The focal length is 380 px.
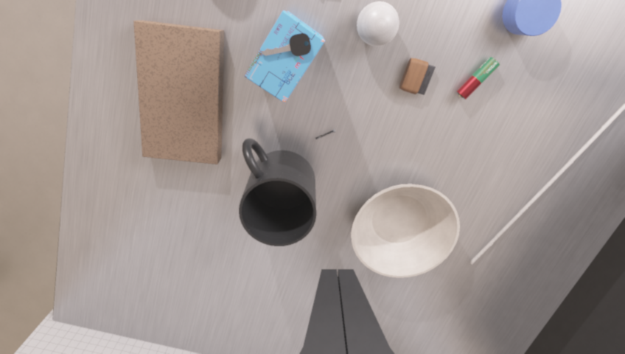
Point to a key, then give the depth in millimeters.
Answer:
[292,46], 334 millimeters

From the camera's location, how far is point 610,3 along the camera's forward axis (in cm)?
40.5

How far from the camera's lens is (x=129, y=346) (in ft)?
1.88

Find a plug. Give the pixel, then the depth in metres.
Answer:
[416, 77], 0.423 metres

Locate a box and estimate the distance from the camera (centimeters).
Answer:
(283, 64), 34.3 centimeters

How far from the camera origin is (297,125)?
1.494 feet

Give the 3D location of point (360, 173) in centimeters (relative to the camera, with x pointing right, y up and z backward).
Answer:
(6.1, 0.4, -48.1)

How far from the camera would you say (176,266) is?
535 mm

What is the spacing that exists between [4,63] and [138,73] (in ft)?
4.07

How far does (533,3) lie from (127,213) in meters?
0.53

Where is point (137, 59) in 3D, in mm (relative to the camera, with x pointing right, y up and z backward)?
(-185, 124, -403)

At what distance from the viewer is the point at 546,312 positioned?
573mm

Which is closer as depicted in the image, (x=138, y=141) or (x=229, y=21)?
(x=229, y=21)

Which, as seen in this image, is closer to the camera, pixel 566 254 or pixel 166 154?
pixel 166 154

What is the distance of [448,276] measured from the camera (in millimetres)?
545

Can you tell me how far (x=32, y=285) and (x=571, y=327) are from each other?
1.93 meters

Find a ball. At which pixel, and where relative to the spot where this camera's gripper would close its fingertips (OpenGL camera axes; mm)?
(377, 23), offset (54, 191, -215)

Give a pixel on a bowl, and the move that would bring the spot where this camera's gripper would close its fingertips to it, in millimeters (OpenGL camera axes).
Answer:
[405, 231], offset (115, -31, -353)

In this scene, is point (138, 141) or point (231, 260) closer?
point (138, 141)

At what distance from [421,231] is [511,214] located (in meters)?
0.12

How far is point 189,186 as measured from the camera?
0.49 meters

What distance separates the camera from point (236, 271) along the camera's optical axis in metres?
0.54

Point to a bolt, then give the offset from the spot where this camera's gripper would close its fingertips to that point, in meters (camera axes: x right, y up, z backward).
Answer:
(325, 134), offset (0.005, 0.092, -0.300)
